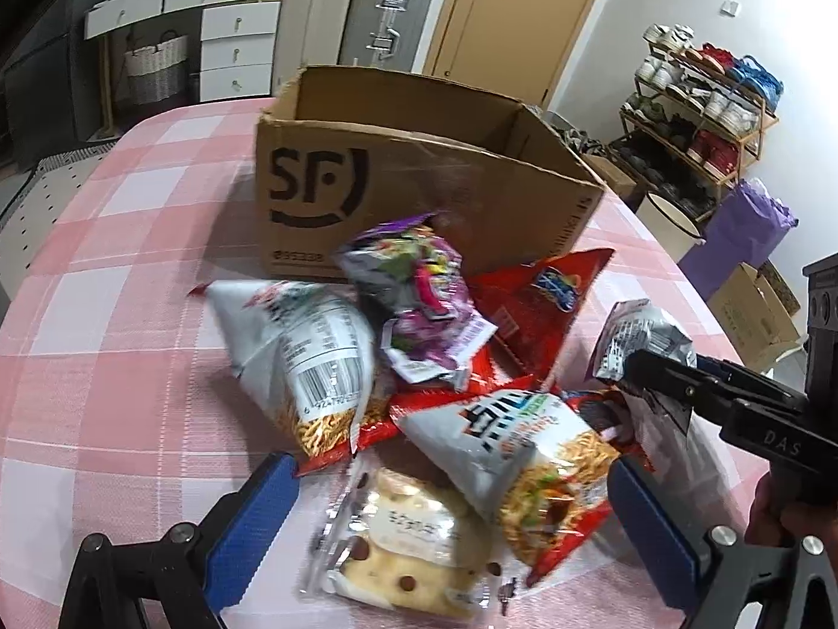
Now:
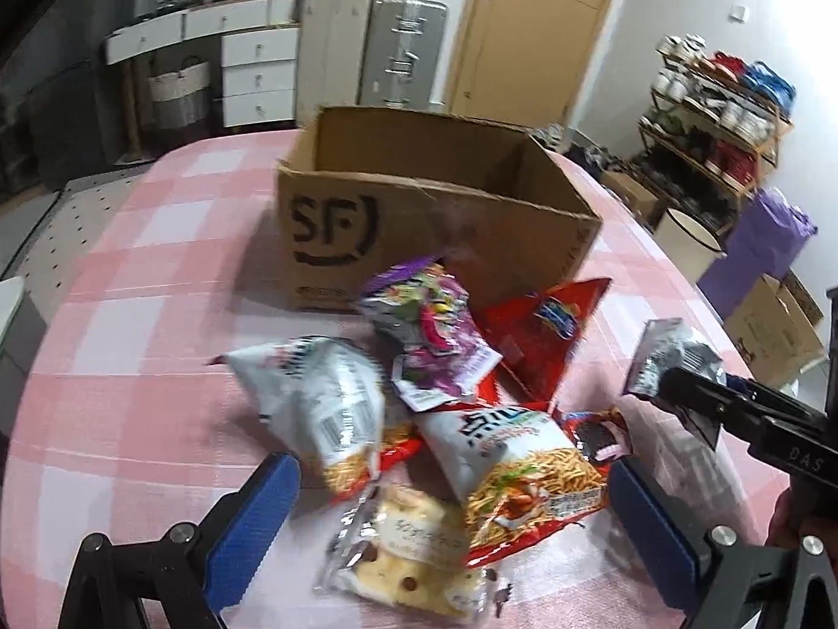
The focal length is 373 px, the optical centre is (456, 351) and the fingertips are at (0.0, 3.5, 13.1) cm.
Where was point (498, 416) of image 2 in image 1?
[504, 406]
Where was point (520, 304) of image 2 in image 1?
[515, 274]
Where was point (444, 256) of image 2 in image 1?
[435, 217]
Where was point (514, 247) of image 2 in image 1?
[511, 212]
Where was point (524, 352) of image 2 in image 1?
[519, 324]
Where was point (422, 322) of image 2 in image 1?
[415, 279]
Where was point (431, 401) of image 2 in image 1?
[425, 373]
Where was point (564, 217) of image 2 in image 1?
[567, 182]
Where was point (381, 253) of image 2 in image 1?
[365, 216]
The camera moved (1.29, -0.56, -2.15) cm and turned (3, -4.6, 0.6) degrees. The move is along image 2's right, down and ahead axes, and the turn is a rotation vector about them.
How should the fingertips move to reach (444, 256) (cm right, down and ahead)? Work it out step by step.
Match in image 1: (435, 217)
Lens distortion: small
Corrected for the turn = (435, 217) rotated by (-3, 4.6, -0.6) degrees = (464, 239)
Parallax in x = 464 - 444 = 20 px
Pixels from centre = 464 - 456 = 8 px
Depth = (focal length * move right - pixels from centre * move ahead) / parallax = (373 * 1.29 - 8 * (-2.15)) / 20 = (481.17 - (-17.2)) / 20 = 498.37 / 20 = 24.9 cm
Right of the camera = (x - centre x) * depth / focal length = (444 - 456) * 24.9 / 373 = -0.8 cm
Down from the camera = (y - centre y) * depth / focal length = (256 - 351) * 24.9 / 373 = -6.3 cm
From the fingertips = (right, down, depth) - fingertips = (-0.8, -6.3, 24.9) - (0.0, 3.5, 13.1) = (-0.8, -9.8, 11.8) cm
Would the fingertips close on that exact spot? no
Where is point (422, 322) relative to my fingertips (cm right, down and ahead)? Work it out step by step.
Match in image 1: (415, 279)
Lens distortion: small
Corrected for the turn = (415, 279) rotated by (-3, 4.6, -0.6) degrees = (445, 300)
Parallax in x = 445 - 422 = 23 px
Pixels from centre = 445 - 456 = -11 px
Depth = (focal length * move right - pixels from centre * move ahead) / parallax = (373 * 1.29 - (-11) * (-2.15)) / 23 = (481.17 - 23.65) / 23 = 457.52 / 23 = 19.9 cm
Right of the camera = (x - centre x) * depth / focal length = (422 - 456) * 19.9 / 373 = -1.8 cm
Down from the camera = (y - centre y) * depth / focal length = (322 - 351) * 19.9 / 373 = -1.5 cm
From the fingertips = (right, down, depth) - fingertips = (-1.8, -1.5, 19.9) - (0.0, 3.5, 13.1) = (-1.8, -5.0, 6.8) cm
Would the fingertips close on that exact spot? no
